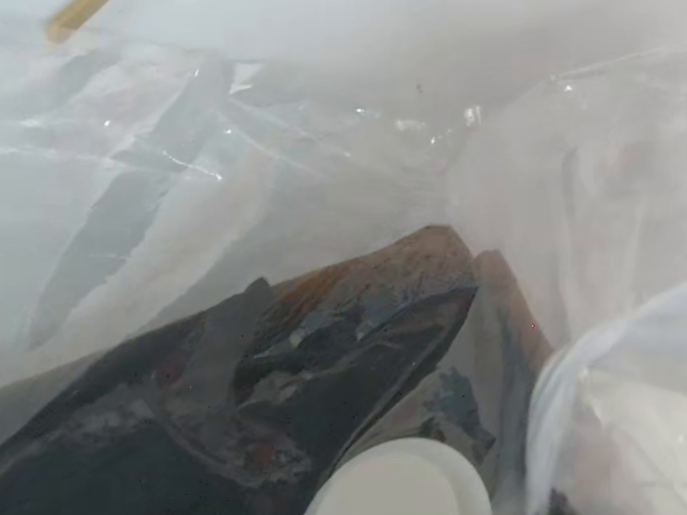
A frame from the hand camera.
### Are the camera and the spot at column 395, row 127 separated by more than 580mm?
nope

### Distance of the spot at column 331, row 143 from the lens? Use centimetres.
roughly 32.3cm

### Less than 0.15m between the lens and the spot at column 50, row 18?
nope

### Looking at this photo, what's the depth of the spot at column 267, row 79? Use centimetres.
roughly 33.5cm

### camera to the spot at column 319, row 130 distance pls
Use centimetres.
roughly 32.6cm

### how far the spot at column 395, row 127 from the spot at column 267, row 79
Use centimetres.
roughly 6.3cm

